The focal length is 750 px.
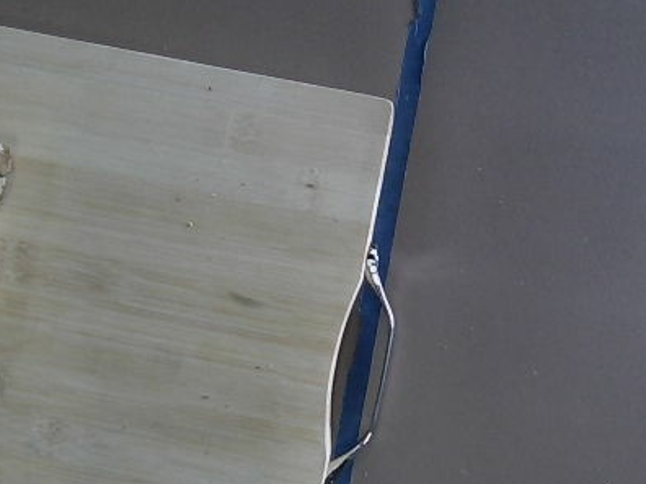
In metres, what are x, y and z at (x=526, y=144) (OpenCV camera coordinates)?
(0.092, -0.044, 0.339)

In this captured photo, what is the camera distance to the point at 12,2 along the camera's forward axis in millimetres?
364

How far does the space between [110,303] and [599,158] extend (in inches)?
9.03

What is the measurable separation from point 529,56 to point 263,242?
0.478 feet

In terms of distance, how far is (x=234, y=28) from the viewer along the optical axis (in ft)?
1.16

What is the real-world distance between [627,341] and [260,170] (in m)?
0.18

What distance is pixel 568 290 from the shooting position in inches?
13.25

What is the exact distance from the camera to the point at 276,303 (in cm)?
33.7

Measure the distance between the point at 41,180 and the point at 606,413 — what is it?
27.7 centimetres

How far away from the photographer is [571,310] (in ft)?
1.10

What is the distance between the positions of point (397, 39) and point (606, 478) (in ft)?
0.73

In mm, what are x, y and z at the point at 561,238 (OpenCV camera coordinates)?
(109, -2, 337)

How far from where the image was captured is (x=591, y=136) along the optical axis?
0.34 metres

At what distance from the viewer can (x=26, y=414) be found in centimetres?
34.8

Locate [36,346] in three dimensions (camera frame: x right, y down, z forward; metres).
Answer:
(-0.128, 0.047, 0.348)

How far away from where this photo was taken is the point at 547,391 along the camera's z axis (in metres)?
0.34

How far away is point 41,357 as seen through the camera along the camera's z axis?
34.8cm

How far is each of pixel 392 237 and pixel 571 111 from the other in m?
0.10
